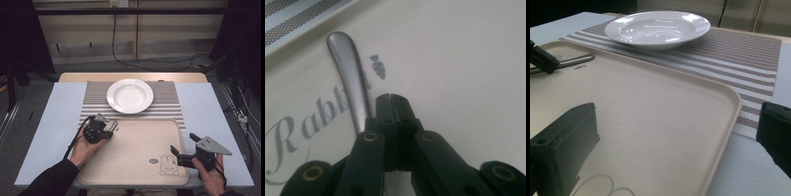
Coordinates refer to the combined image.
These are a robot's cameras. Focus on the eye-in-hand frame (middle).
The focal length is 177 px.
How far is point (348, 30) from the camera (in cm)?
13.2
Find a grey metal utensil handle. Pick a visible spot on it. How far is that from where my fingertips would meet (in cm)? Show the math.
Where the fingertips would meet: pixel (388, 108), depth ≈ 11.2 cm
Grey metal utensil handle: pixel (350, 69), depth ≈ 11.7 cm
Ahead = object depth - fingertip depth = 11.7 - 11.2 = 0.5 cm
Right of the fingertips ≈ -2.5 cm
Down from the fingertips ≈ -2.5 cm
Straight-line distance = √(ahead² + right² + down²) = √(0.5² + (-2.5)² + (-2.5)²) = 3.6 cm
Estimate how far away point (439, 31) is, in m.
0.14
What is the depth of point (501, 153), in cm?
11.2
